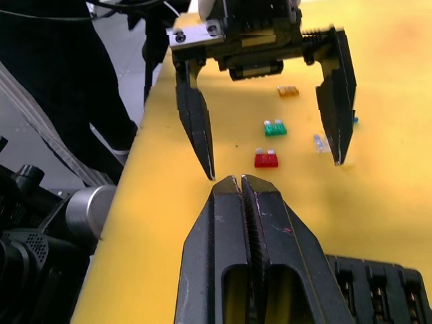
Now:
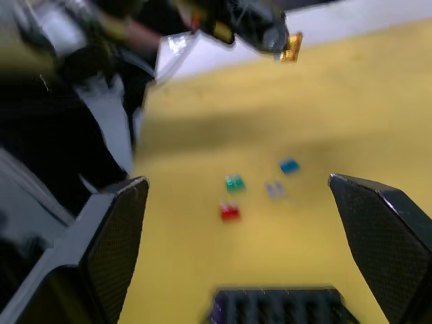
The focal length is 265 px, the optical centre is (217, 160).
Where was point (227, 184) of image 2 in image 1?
[265, 129]
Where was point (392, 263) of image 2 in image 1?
on the gripper
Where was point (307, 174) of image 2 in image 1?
[367, 131]
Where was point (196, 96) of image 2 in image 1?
hidden
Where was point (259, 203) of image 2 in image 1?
[303, 156]
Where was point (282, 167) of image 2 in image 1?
hidden
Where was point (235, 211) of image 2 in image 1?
[273, 160]
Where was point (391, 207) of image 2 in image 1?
on the gripper
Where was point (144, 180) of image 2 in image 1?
on the gripper
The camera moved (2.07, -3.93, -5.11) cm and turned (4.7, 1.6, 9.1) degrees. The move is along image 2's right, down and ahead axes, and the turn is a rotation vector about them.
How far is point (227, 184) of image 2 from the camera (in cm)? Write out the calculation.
Same point in image 1: (265, 129)
Lens distortion: small
Without the rotation = (265, 129) rotated by (-4.7, -1.6, -9.1) degrees = (253, 144)
Parallax in y = 144 - 184 = -40 px
Pixels from centre = 144 - 160 = -16 px
Depth = (focal length * move down - pixels from centre * move ahead) / parallax = (265 * (-3.93) - (-16) * (-5.11)) / (-40) = (-1041.45 - 81.76) / (-40) = -1123.21 / (-40) = 28.1 cm
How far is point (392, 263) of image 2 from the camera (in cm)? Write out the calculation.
Same point in image 1: it moves with the camera, so can't triangulate
Depth: about 6.9 cm
